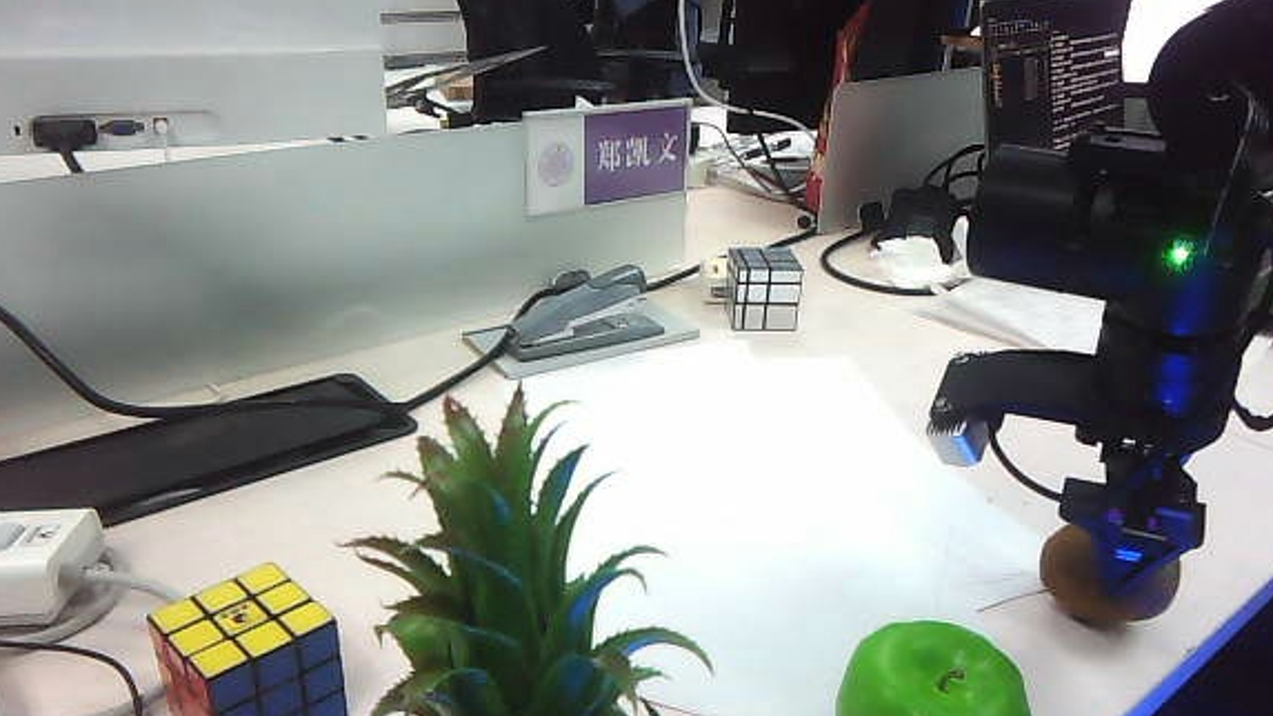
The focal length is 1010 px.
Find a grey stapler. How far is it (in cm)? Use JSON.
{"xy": [598, 312], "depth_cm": 83.0}
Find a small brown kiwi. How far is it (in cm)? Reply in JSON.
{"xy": [1067, 557], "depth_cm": 53.4}
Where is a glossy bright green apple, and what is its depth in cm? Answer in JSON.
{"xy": [934, 710], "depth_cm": 40.2}
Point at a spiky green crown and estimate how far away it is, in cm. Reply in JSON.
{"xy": [514, 683], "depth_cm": 26.9}
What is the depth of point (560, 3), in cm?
252.9
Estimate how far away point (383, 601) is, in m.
0.54
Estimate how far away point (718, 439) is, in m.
0.71
